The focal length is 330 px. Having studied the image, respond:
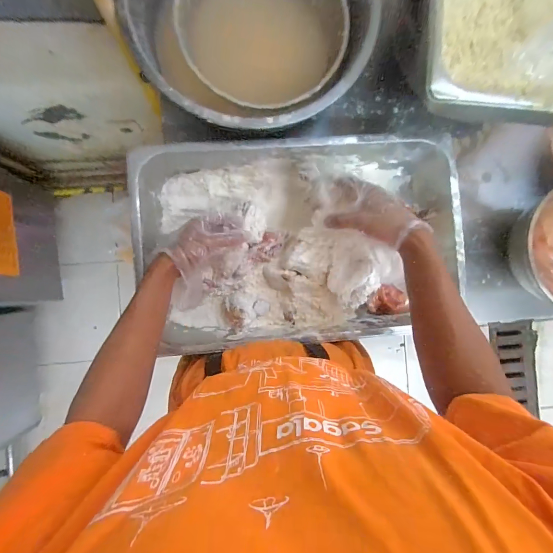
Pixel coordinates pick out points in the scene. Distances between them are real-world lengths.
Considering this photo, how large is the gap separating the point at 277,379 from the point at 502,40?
59.0 cm

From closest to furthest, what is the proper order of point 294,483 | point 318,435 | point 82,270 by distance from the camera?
point 294,483
point 318,435
point 82,270

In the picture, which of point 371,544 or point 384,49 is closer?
point 371,544

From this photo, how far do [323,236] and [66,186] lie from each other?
3.867 ft

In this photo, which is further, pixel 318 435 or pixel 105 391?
pixel 105 391

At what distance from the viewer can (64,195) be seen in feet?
4.15

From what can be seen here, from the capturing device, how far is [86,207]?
132.4 centimetres

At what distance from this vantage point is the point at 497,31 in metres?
0.50

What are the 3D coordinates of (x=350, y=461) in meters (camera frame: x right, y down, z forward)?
(0.046, 0.116, 0.208)

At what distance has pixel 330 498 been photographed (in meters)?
0.18

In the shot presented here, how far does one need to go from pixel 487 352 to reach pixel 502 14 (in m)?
0.51

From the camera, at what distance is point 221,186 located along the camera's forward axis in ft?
2.00

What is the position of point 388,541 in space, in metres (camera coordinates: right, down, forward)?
(0.053, 0.126, 0.158)

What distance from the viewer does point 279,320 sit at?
597 mm

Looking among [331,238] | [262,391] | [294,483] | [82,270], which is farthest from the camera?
[82,270]

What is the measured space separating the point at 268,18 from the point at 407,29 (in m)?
0.26

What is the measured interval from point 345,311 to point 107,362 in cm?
38.2

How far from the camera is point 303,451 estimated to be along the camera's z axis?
0.22m

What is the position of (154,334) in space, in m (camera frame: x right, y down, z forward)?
(-0.161, 0.077, 0.436)

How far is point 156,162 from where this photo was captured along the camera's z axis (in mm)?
582

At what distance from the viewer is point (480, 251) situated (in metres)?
0.66

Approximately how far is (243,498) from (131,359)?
0.26 m

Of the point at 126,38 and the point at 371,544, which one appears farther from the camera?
the point at 126,38
